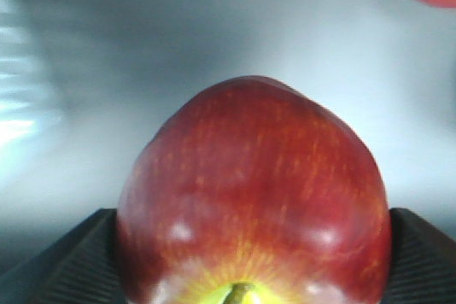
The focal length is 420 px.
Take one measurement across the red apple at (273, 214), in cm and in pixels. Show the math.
True size ≈ 6.7 cm
Edges: (118, 214), (388, 214)
Size in the image = 388 - 118 = 270 px
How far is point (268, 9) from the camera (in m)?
0.212
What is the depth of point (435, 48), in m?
0.216
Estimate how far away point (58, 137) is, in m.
0.239
